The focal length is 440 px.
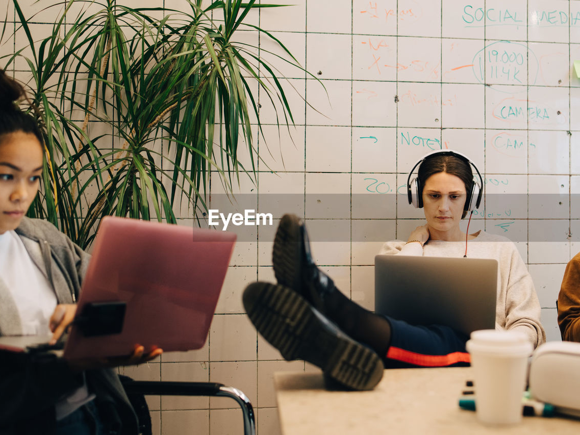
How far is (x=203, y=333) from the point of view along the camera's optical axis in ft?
3.47

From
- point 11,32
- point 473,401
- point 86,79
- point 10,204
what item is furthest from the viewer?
point 11,32

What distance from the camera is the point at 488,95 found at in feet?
7.07

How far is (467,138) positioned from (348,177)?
2.03 ft

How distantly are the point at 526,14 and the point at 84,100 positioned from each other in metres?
2.14

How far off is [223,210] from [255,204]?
0.15 metres

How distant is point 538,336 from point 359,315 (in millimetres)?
913

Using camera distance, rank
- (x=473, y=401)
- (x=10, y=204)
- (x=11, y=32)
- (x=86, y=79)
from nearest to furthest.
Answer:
(x=473, y=401) < (x=10, y=204) < (x=86, y=79) < (x=11, y=32)

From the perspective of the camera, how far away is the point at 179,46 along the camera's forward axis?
172 cm

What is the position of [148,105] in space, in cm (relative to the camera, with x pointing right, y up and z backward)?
(-51, 40, -160)

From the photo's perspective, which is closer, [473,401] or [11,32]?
[473,401]

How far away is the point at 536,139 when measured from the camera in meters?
2.19

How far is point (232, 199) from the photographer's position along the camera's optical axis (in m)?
2.03

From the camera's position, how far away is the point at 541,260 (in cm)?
220

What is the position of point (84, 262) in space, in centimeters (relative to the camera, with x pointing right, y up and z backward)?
(-56, -12, -122)

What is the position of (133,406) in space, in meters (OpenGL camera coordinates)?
(-0.42, -0.50, -1.19)

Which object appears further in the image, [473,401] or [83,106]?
[83,106]

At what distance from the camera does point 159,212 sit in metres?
1.48

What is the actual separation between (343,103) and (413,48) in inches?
17.2

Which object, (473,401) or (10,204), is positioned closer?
(473,401)

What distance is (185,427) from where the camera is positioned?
2011mm

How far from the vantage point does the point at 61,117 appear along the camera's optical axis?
1521 millimetres

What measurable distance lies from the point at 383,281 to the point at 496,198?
124 cm
